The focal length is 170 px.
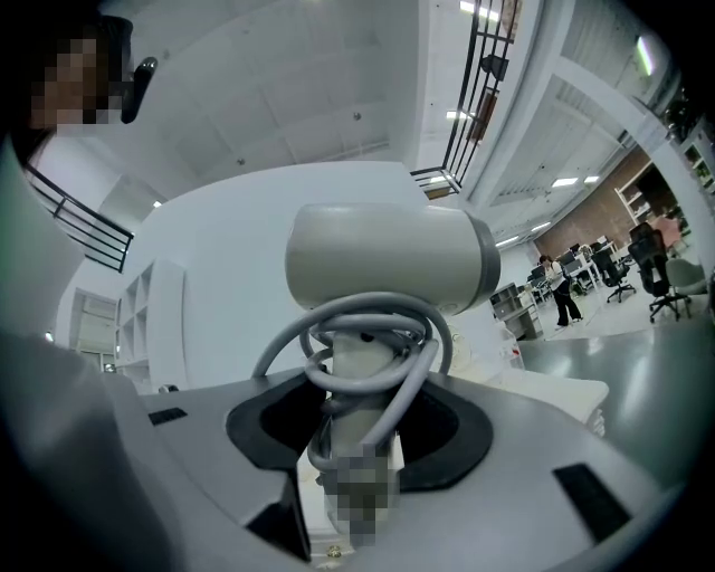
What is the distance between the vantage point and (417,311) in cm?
9.4

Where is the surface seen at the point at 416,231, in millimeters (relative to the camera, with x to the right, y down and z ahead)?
(30, -29, 87)

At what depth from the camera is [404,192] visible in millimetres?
843

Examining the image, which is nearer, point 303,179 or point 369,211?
point 369,211

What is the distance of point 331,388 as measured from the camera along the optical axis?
3.14 inches

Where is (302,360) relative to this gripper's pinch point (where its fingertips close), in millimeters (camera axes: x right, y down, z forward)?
(-224, 249, 510)

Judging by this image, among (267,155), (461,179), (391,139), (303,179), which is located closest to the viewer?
(303,179)

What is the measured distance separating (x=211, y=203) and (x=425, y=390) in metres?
1.765

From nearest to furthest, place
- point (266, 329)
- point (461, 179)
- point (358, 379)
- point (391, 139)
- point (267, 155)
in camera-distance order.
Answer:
point (358, 379) < point (266, 329) < point (461, 179) < point (267, 155) < point (391, 139)

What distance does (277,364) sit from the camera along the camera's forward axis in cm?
62.4

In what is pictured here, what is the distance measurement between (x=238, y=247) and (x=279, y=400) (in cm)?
107.8

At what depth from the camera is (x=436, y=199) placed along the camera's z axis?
8.952 feet

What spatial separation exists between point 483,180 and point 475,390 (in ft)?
10.282

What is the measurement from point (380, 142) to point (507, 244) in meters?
4.725

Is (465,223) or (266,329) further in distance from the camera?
(266,329)

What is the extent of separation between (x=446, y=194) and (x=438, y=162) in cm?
217.4

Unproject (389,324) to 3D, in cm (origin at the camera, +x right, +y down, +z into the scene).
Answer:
(1.6, 2.2, 8.8)

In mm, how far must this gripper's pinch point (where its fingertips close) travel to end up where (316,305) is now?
45

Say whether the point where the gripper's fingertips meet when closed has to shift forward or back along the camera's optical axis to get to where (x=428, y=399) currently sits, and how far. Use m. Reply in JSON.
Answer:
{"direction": "back", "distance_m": 0.038}

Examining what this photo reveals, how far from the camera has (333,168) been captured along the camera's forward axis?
97.1 centimetres

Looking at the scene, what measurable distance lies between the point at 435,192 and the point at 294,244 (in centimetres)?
342.4

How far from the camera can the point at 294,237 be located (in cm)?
9.1

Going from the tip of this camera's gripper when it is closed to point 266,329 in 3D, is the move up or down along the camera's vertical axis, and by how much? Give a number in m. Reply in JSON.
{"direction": "down", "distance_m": 0.149}

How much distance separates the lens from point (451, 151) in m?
2.490

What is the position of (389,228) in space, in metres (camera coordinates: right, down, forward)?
(0.016, -0.030, 0.088)

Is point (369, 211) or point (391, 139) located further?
point (391, 139)

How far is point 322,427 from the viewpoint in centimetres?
8.9
